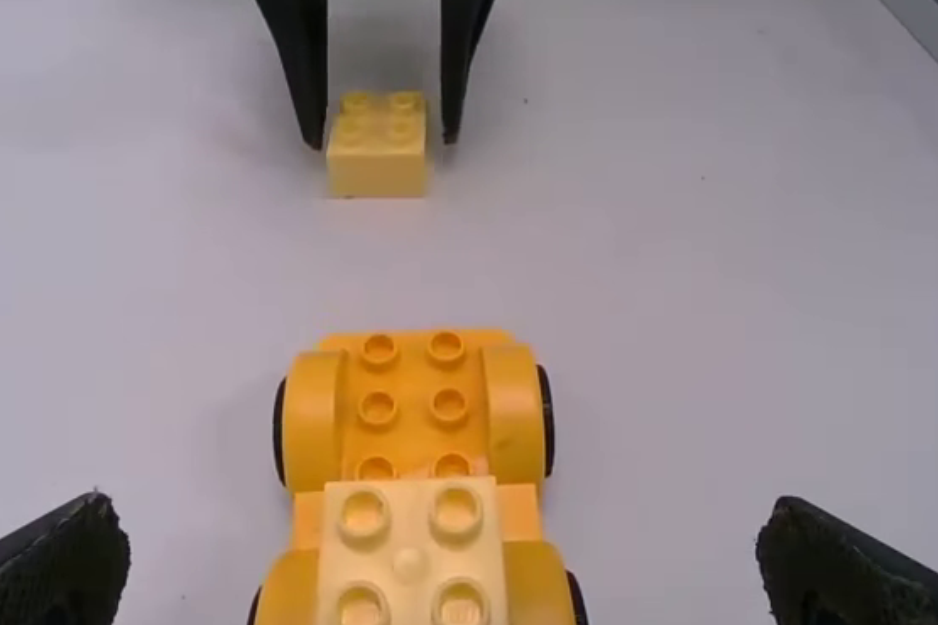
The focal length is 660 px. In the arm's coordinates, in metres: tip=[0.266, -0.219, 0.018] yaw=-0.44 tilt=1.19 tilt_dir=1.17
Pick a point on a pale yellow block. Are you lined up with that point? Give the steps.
Pale yellow block: at (408, 593)
Where the gripper would land if lowered vertically: (449, 581)
Offset right in the picture ≈ -0.007 m
Offset up in the picture ≈ -0.001 m
Picture right, in the arm's axes = (cos(yaw), sin(yaw)) = (cos(-0.44), sin(-0.44)) = (0.905, -0.426)
Picture up, in the arm's axes = (-sin(yaw), cos(yaw)) = (0.426, 0.905)
Move = offset right × picture right + offset up × picture up = -0.007 × (0.905, -0.426) + (-0.001) × (0.426, 0.905) = (-0.007, 0.002) m
Target = tip + move = (0.266, -0.219) + (-0.007, 0.002) = (0.259, -0.217) m
Length of the move = √((-0.007)² + 0.002²) = 0.007 m
Lined up (within 0.02 m)? 0.007 < 0.02, so yes
